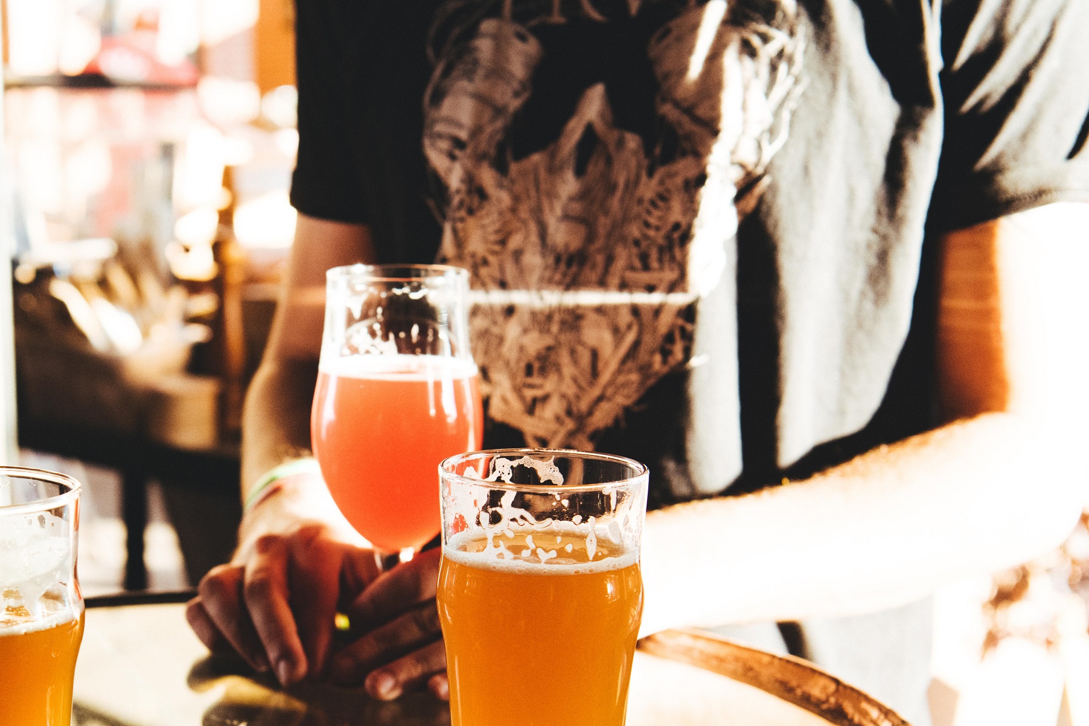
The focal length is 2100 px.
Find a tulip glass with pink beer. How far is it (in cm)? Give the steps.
Position in the image: (395, 395)
Endpoints: (384, 550), (401, 267)
Apparent span = √((401 - 384)² + (550 - 267)²) = 284 px
Real span ≈ 12.7 cm
Distance from the camera = focal length × real span / apparent span = 2100 × 12.7 / 284 = 93.9 cm
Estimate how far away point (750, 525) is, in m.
0.969
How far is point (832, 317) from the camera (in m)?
1.071
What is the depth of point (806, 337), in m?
1.073
